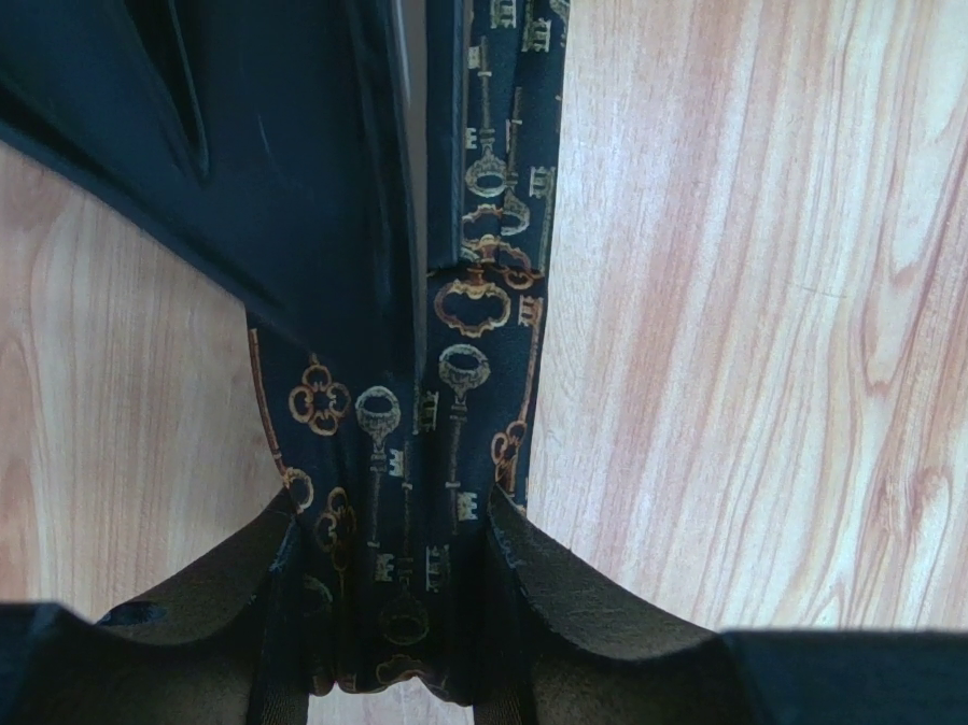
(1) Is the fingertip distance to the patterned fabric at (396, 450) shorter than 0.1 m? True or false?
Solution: True.
